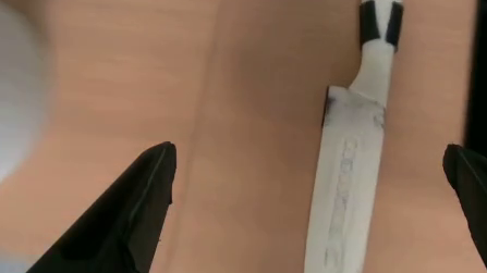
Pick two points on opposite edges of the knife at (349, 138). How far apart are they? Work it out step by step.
True span ≈ 5.0 cm
Edges: (322, 134), (382, 143)
Span in the image = √((382 − 322)² + (143 − 134)²) = 61 px
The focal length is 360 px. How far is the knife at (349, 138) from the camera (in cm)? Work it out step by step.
Depth = focal length × true span ÷ span in the image = 360 × 5.0 ÷ 61 = 29.5 cm
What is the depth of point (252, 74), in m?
0.31
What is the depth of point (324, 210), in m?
0.28
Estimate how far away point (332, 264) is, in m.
0.27
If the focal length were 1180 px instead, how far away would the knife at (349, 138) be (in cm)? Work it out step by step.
Depth = focal length × true span ÷ span in the image = 1180 × 5.0 ÷ 61 = 96.7 cm
